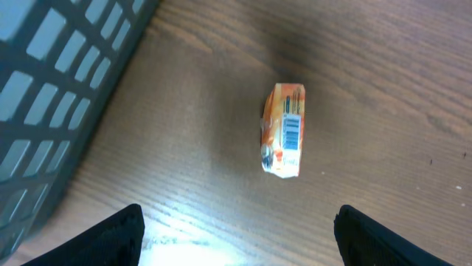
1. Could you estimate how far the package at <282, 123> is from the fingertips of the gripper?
114 millimeters
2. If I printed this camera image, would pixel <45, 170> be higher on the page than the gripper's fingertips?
yes
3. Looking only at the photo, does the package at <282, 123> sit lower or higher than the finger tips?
higher
